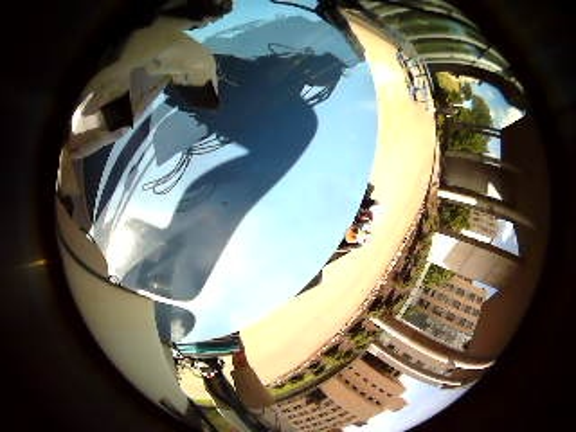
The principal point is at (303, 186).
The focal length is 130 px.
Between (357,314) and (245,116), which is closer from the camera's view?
(245,116)

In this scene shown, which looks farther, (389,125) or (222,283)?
(389,125)

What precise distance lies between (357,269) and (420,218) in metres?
4.127

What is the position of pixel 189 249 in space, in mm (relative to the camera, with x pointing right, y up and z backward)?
(-158, -71, -149)

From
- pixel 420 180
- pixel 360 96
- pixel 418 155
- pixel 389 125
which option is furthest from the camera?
pixel 420 180

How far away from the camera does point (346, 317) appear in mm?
2685

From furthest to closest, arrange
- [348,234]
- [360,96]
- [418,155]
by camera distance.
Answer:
[418,155], [348,234], [360,96]

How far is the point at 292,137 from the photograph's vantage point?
0.653ft

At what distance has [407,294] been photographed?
3.572m

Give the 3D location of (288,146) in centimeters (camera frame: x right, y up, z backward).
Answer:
(-2.0, 8.0, -19.9)

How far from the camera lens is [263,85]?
153 millimetres

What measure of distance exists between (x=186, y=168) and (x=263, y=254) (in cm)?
17.6

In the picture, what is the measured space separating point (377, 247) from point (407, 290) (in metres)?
3.861

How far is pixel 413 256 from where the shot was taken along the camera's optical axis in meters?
3.950

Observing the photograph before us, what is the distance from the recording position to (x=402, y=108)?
2.072 metres

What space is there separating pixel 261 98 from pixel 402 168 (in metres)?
3.071

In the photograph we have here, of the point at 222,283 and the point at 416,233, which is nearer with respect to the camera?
the point at 222,283

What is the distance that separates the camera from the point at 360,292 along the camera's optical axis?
8.657ft

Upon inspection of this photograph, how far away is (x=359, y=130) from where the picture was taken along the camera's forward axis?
278 mm

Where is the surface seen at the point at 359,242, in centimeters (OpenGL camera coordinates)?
(57.7, -43.5, -127.0)

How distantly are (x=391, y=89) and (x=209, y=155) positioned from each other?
3.120 m

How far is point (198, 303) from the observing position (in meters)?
0.163

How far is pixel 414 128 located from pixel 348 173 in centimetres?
410.8
